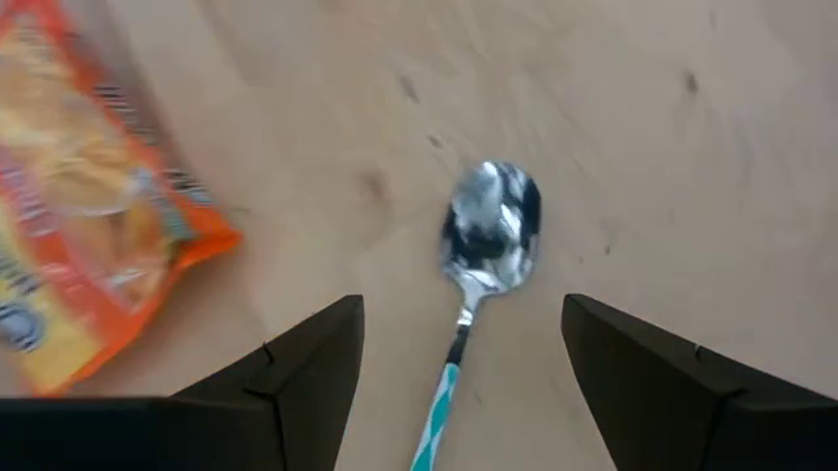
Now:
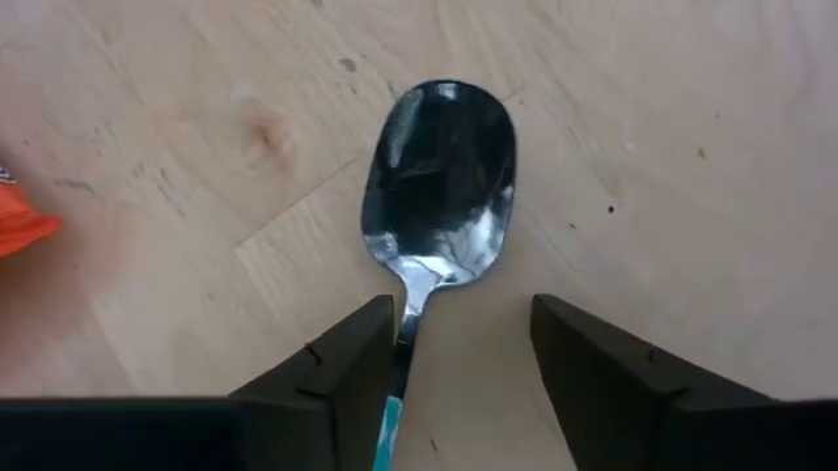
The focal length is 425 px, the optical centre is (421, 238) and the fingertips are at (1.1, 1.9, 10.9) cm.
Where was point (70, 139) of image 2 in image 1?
[244, 180]
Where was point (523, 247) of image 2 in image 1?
[546, 270]
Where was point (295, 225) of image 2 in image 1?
[391, 246]
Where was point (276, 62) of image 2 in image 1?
[387, 138]
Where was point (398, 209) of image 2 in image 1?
[464, 241]
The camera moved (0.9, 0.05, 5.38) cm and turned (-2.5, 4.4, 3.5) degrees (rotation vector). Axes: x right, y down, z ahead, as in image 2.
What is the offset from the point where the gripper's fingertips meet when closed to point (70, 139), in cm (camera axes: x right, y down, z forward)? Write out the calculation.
In image 1: (244, 180)
Lens distortion: small
Without the rotation = (244, 180) rotated by (2.5, -4.4, -3.5) degrees = (199, 171)
Disparity in x = 199 − 70 = 129 px
Pixels from centre = 199 − 421 = -222 px
Depth = (focal length × move right − pixels from centre × move ahead) / disparity = (425 × 0.9 − (-222) × 5.38) / 129 = (382.5 − (-1194.36)) / 129 = 1576.86 / 129 = 12.2 cm
Right of the camera = (x − centre x) × depth / focal length = (70 − 421) × 12.2 / 425 = -10.1 cm
Down from the camera = (y − centre y) × depth / focal length = (139 − 238) × 12.2 / 425 = -2.8 cm
From the fingertips = (right, down, depth) − fingertips = (-10.1, -2.8, 12.2) − (1.1, 1.9, 10.9) = (-11.2, -4.7, 1.3) cm
Between the fingers? no
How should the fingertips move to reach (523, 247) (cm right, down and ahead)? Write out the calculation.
In image 1: (546, 270)
Lens distortion: small, but the point shifts too little to triangulate reliably
Depth ≈ 10.3 cm
Right of the camera = (x − centre x) × depth / focal length = (523 − 421) × 10.3 / 425 = 2.5 cm
Down from the camera = (y − centre y) × depth / focal length = (247 − 238) × 10.3 / 425 = 0.2 cm
From the fingertips = (right, down, depth) − fingertips = (2.5, 0.2, 10.3) − (1.1, 1.9, 10.9) = (1.4, -1.7, -0.6) cm
Between the fingers? maybe
